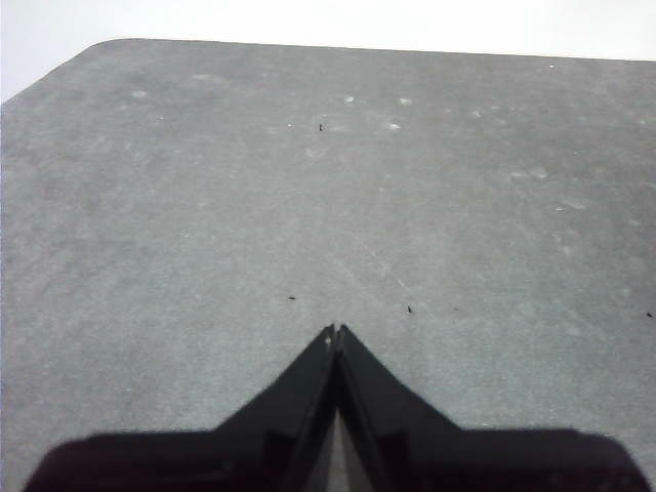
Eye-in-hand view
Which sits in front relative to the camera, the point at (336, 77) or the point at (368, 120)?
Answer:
the point at (368, 120)
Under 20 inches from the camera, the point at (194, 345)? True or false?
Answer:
true
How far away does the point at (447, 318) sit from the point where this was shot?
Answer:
11.0 inches
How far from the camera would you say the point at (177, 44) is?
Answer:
27.1 inches
